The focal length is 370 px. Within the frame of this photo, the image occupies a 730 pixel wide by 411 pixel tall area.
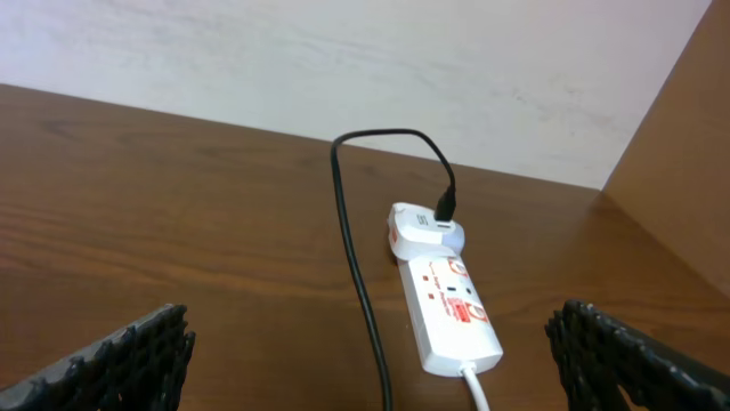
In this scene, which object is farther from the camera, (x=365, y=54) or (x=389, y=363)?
(x=365, y=54)

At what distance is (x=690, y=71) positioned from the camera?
0.56 metres

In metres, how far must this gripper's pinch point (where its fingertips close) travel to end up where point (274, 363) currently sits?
0.20

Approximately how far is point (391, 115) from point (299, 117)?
0.15 meters

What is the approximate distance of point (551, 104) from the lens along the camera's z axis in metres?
0.61

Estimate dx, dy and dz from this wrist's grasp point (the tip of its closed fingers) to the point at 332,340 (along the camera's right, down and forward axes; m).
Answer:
(-0.022, 0.072, 0.194)

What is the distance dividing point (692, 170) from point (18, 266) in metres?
0.80

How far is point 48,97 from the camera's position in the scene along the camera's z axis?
0.55m

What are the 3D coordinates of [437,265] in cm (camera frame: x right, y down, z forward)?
(7.3, 6.0, 35.8)

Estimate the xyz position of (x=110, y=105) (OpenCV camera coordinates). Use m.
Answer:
(-0.389, -0.152, 0.567)

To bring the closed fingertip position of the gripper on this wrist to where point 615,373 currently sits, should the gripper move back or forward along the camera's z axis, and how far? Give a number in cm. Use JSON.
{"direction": "back", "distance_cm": 2.3}

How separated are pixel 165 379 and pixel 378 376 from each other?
215 mm

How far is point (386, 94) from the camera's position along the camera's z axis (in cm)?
58.5

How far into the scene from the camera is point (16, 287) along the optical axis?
275mm

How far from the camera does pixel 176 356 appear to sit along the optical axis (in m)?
0.09

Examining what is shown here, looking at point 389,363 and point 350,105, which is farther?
point 350,105

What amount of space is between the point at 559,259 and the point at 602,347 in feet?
1.41

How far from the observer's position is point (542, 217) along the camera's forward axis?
545 millimetres

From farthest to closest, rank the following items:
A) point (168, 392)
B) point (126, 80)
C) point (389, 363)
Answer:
point (126, 80), point (389, 363), point (168, 392)

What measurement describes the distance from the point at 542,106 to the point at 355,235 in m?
0.42

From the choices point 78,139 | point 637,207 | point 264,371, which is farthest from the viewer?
point 637,207

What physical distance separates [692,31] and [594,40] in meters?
0.15

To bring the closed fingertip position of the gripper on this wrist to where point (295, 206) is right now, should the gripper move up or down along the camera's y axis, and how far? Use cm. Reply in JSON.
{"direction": "up", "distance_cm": 3.2}

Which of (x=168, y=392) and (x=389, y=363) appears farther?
(x=389, y=363)

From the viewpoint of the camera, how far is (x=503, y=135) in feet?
2.08

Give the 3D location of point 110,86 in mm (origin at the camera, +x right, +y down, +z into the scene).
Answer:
(-378, -176, 551)

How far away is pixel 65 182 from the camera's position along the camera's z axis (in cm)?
39.4
